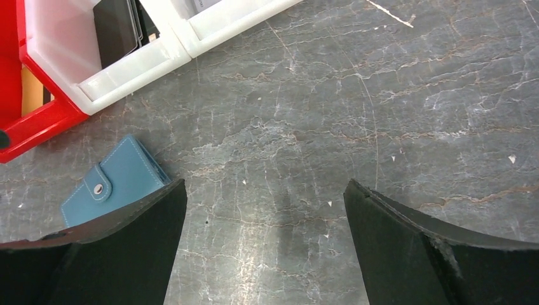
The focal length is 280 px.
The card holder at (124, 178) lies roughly 16.0 centimeters from the fingertips.
